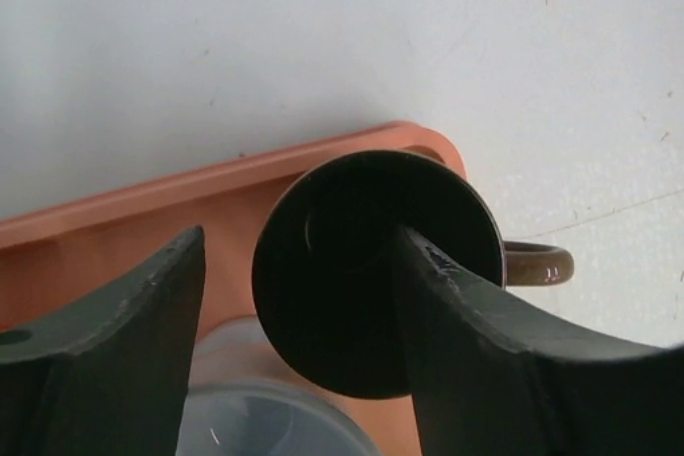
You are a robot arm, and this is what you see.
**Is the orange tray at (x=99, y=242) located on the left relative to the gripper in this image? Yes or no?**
yes

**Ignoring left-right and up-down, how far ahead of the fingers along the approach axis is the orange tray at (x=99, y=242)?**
3.7cm ahead.

